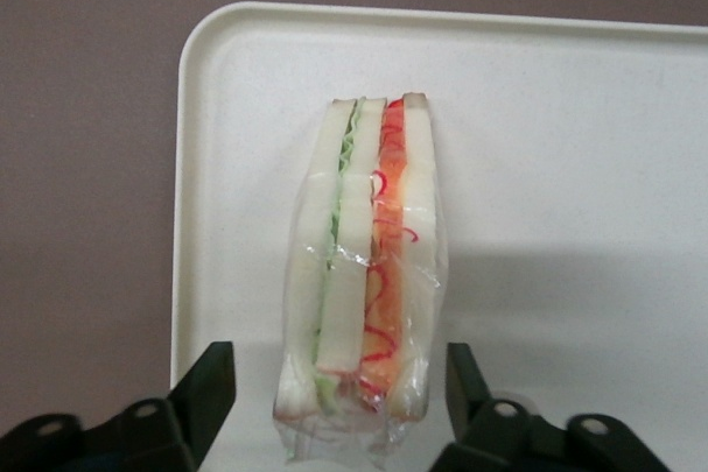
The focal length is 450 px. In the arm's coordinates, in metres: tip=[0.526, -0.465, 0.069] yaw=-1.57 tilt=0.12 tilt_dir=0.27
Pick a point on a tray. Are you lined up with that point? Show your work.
Tray: at (591, 136)
Spot straight below the gripper: (342, 357)
Offset right in the picture ≈ 0.119 m
Offset up in the picture ≈ 0.085 m
Picture right, in the arm's axes = (cos(yaw), sin(yaw)) = (cos(-1.57), sin(-1.57)) = (0.001, -1.000)
Picture up, in the arm's axes = (-sin(yaw), cos(yaw)) = (1.000, 0.001)
Move = offset right × picture right + offset up × picture up = 0.119 × (0.001, -1.000) + 0.085 × (1.000, 0.001) = (0.085, -0.119) m
New position = tip + move = (0.526, -0.465) + (0.085, -0.119) = (0.611, -0.584) m
Length of the move = √(0.085² + (-0.119)²) = 0.146 m
Lined up (within 0.02 m)? 0.146 ≥ 0.02, so no
